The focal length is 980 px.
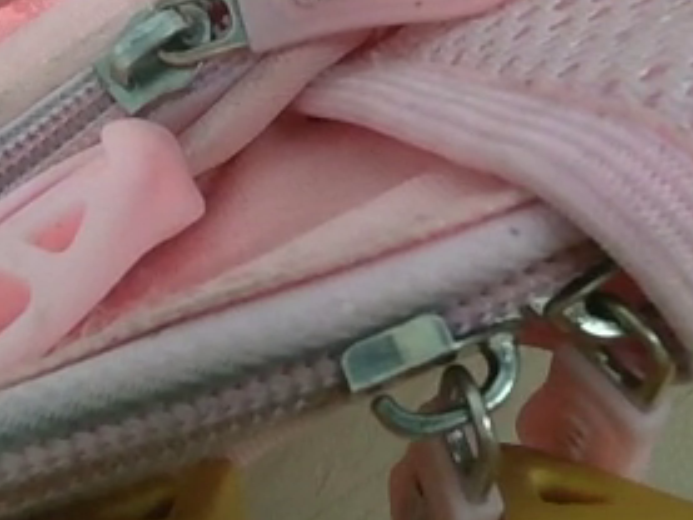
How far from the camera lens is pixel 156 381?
0.240 feet

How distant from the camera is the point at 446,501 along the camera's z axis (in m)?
0.082

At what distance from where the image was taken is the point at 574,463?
0.088 meters

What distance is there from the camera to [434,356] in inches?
2.94

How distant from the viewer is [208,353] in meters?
0.073

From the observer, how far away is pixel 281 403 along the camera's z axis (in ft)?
0.246

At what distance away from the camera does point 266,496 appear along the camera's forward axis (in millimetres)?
199

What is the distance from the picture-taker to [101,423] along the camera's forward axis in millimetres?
73

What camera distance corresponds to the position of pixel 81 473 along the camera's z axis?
0.245ft
